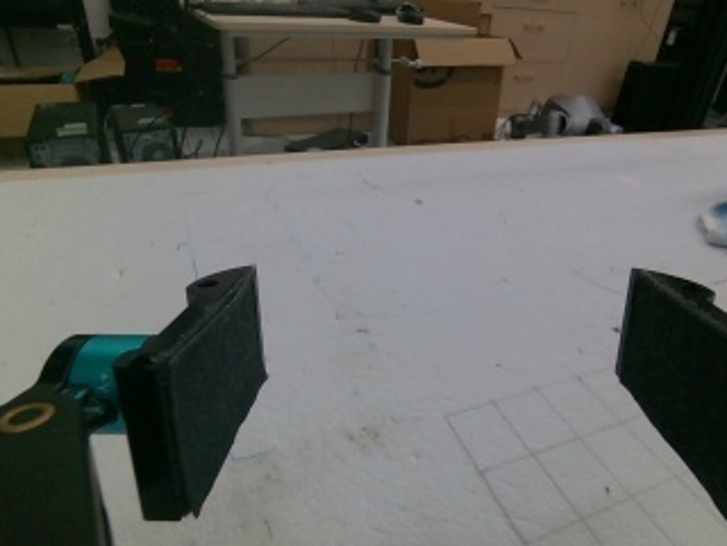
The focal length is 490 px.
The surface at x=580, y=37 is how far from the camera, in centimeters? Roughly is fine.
269cm
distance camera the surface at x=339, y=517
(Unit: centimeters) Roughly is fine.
14cm
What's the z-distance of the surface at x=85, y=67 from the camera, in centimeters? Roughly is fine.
214cm
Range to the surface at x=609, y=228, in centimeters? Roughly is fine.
30cm
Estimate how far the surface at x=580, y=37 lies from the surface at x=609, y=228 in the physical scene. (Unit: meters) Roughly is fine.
2.93m
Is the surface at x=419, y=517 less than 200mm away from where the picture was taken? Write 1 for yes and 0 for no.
1
